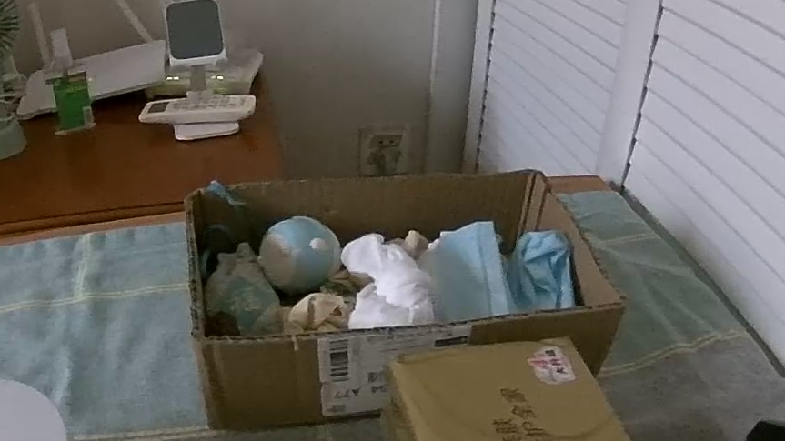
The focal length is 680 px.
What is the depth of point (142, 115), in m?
0.752
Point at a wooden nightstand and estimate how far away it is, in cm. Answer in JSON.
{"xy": [78, 183], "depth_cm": 68.1}
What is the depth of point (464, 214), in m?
0.433
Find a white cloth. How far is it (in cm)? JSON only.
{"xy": [392, 283], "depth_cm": 34.0}
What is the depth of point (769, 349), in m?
0.401
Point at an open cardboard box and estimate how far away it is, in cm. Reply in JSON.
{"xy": [276, 376], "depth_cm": 32.7}
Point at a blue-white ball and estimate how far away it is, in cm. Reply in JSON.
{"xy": [301, 251], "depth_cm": 38.9}
